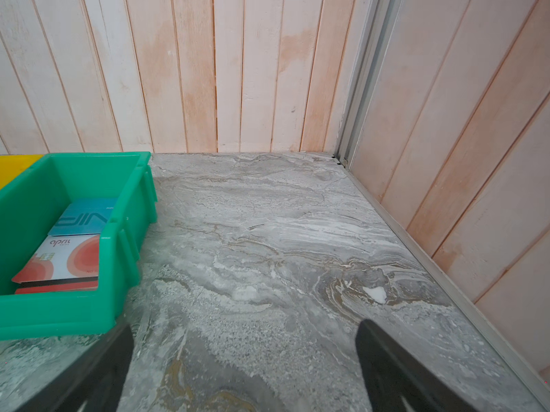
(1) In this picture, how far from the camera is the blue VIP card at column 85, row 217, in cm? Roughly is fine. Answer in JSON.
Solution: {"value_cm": 24}
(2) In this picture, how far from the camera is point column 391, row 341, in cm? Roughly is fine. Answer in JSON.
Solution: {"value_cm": 8}
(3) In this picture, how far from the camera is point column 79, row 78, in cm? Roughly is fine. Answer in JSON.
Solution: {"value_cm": 37}
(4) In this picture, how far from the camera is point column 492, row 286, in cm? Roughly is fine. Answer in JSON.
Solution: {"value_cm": 30}
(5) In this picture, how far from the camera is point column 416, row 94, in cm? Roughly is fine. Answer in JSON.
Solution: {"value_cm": 38}
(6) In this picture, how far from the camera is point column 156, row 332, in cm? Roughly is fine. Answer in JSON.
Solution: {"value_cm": 19}
